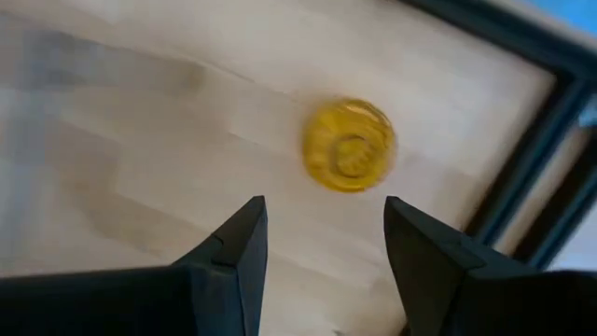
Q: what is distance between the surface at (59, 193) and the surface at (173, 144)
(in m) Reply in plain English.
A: It comes to 0.118 m.
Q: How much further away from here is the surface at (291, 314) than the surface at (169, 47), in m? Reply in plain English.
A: 0.063 m behind.
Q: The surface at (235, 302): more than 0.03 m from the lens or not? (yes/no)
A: yes
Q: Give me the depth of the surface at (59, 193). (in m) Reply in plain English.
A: 0.270 m, roughly.
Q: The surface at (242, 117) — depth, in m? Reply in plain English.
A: The depth is 0.254 m.
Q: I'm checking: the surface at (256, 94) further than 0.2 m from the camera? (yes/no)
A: yes
